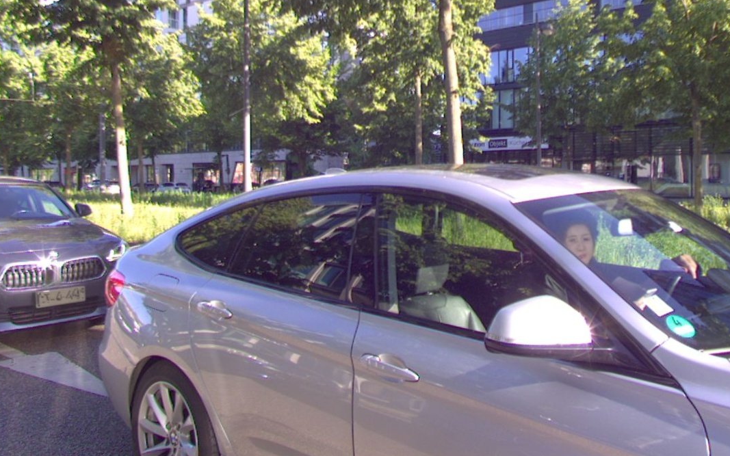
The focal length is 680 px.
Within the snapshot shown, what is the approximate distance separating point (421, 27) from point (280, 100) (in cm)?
954

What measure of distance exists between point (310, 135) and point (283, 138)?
2.03 metres

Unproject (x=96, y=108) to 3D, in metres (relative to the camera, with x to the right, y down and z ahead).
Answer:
(-15.32, -6.68, 39.44)

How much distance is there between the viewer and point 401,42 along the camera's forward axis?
24911 mm

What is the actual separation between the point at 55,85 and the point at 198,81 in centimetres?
1430

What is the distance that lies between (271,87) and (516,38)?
25682mm

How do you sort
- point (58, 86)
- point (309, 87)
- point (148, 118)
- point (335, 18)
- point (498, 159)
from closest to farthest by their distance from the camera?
point (498, 159) → point (335, 18) → point (309, 87) → point (148, 118) → point (58, 86)

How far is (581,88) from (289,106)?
13876mm

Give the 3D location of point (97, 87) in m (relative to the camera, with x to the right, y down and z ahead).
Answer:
(-14.24, -7.31, 36.60)

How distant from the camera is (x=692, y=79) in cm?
1762

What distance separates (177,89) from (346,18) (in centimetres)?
2881

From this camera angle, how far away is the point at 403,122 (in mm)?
37489

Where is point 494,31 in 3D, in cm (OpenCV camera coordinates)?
(1000, -1472, 5104)

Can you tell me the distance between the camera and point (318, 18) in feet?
37.8

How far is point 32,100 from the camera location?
45.5 metres

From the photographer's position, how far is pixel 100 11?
15.2 m

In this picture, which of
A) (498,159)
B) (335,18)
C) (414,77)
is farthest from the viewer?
(414,77)

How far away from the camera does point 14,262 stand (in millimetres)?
5779

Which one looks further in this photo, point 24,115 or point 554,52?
point 24,115

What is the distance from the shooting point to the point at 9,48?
77.7 ft

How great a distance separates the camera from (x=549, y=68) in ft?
99.8

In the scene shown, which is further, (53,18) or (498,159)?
(53,18)

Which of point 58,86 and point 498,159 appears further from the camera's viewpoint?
point 58,86
